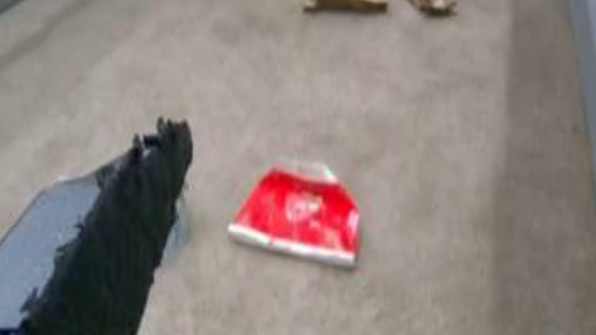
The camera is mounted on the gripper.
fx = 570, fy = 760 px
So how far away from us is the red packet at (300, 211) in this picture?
Approx. 737 millimeters
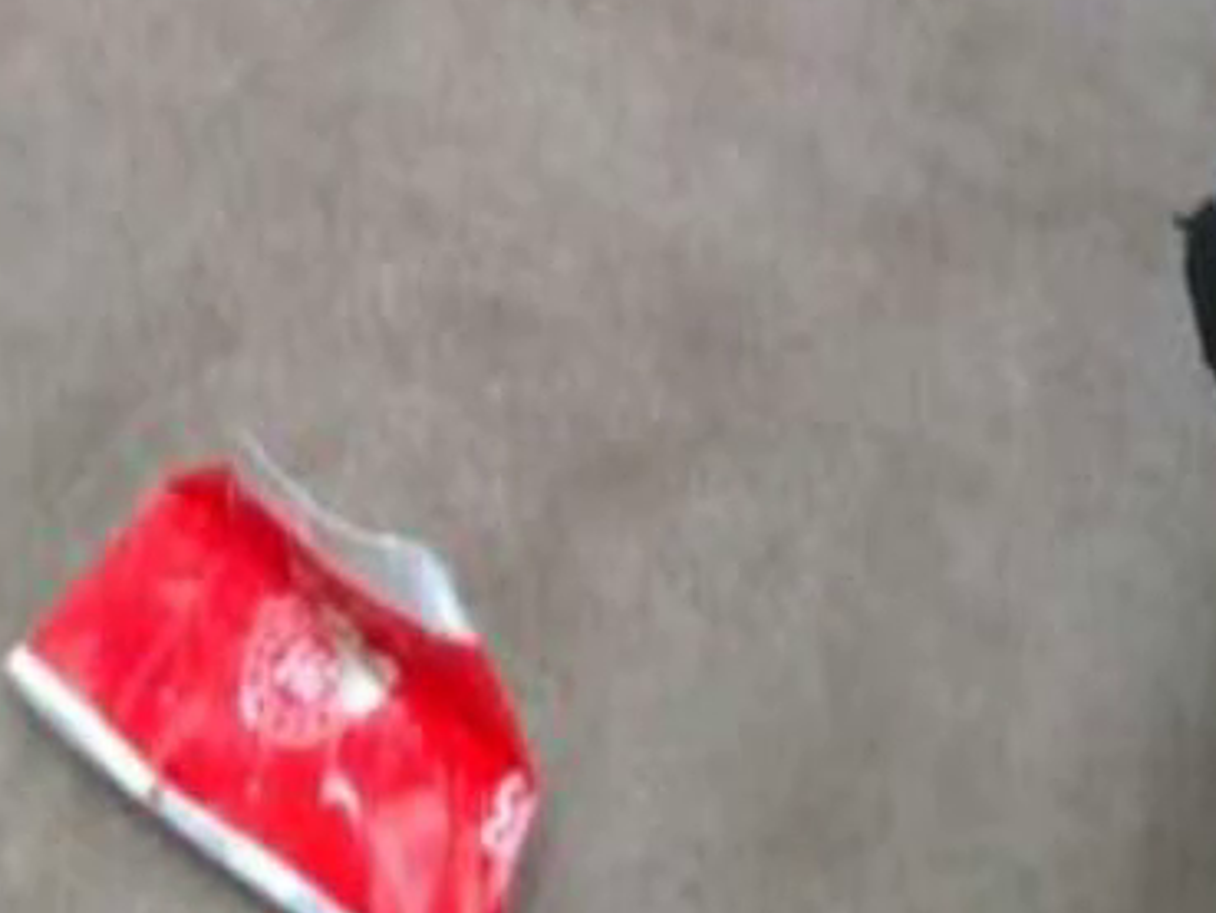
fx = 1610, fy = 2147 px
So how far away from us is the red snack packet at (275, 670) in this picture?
Approx. 492 millimeters
